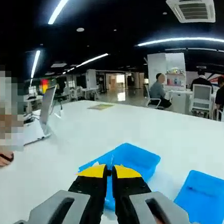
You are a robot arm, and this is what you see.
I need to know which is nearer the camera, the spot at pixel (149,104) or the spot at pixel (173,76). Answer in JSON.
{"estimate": "spot at pixel (149,104)"}

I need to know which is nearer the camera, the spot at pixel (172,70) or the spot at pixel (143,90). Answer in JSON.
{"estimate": "spot at pixel (172,70)"}

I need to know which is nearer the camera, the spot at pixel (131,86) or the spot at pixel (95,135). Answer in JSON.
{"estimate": "spot at pixel (95,135)"}

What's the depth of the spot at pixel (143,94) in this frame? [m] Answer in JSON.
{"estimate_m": 4.42}

